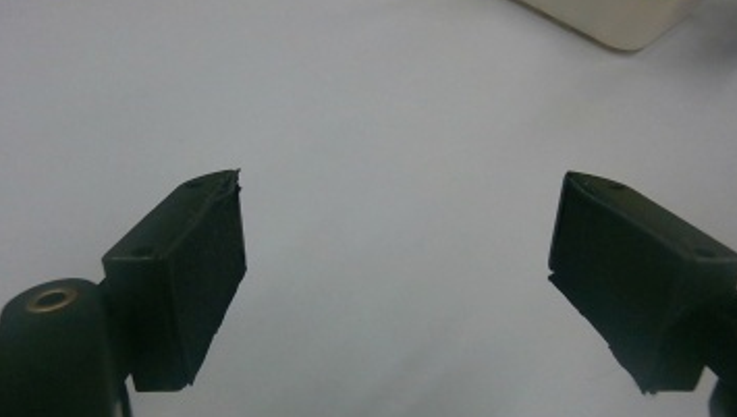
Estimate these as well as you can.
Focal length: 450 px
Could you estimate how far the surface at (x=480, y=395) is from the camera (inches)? 6.8 inches
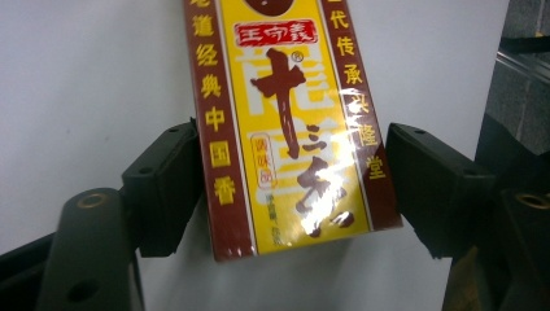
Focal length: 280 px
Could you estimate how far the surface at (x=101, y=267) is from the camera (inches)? 1.7 inches
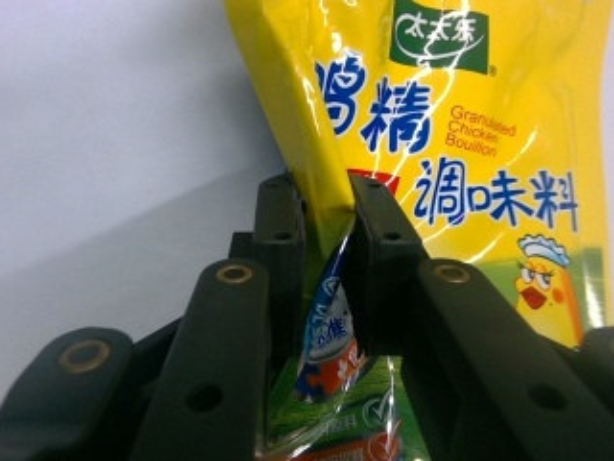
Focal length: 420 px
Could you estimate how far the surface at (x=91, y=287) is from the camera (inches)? 4.0 inches
